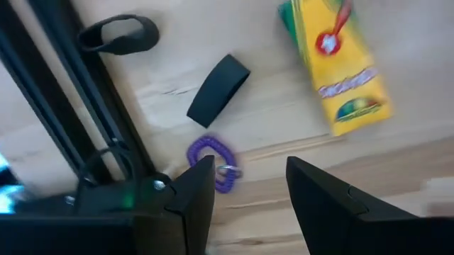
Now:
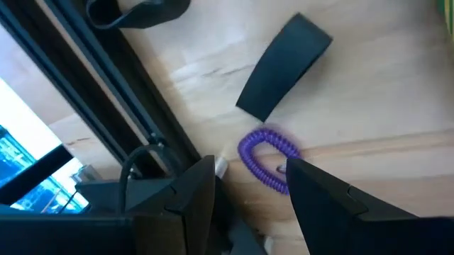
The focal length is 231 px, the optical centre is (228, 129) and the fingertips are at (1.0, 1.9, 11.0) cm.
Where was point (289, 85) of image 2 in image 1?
[225, 102]
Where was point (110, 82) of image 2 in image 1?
[85, 94]
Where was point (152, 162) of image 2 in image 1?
[106, 170]
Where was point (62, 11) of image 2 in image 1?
[56, 35]
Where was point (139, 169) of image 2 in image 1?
[93, 176]
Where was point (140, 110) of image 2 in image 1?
[108, 118]
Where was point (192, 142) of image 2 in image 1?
[147, 150]
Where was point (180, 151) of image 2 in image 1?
[138, 157]
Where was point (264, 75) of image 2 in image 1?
[206, 93]
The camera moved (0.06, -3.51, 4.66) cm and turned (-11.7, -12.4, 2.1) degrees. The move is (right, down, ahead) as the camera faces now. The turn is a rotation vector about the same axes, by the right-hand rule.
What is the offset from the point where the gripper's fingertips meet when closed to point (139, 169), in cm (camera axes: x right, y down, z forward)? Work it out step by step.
In image 1: (93, 176)
Lens distortion: small
Without the rotation = (93, 176) rotated by (11.7, 12.4, -2.1) degrees = (156, 129)
Shift in y = 129 - 169 = -40 px
Pixels from centre = 129 - 129 = 0 px
Depth = (focal length × move down - pixels from centre × move ahead) / shift = (231 × (-3.51) - 0 × 4.66) / (-40) = (-810.81 - 0) / (-40) = -810.81 / (-40) = 20.3 cm
Right of the camera = (x - centre x) × depth / focal length = (139 - 228) × 20.3 / 231 = -7.8 cm
Down from the camera = (y - centre y) × depth / focal length = (169 - 129) × 20.3 / 231 = 3.5 cm
Offset = (right, down, depth) - fingertips = (-7.8, 3.5, 20.3) - (1.0, 1.9, 11.0) = (-8.8, 1.6, 9.3) cm
Between the fingers? no
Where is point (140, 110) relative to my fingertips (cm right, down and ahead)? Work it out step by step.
In image 1: (108, 118)
Lens distortion: small
Without the rotation = (108, 118) rotated by (11.7, 12.4, -2.1) degrees = (163, 76)
Shift in y = 76 - 110 = -34 px
Pixels from centre = 76 - 129 = -53 px
Depth = (focal length × move down - pixels from centre × move ahead) / shift = (231 × (-3.51) - (-53) × 4.66) / (-34) = (-810.81 - (-246.98)) / (-34) = -563.83 / (-34) = 16.6 cm
Right of the camera = (x - centre x) × depth / focal length = (140 - 228) × 16.6 / 231 = -6.3 cm
Down from the camera = (y - centre y) × depth / focal length = (110 - 129) × 16.6 / 231 = -1.4 cm
Offset = (right, down, depth) - fingertips = (-6.3, -1.4, 16.6) - (1.0, 1.9, 11.0) = (-7.3, -3.3, 5.6) cm
Between the fingers? no
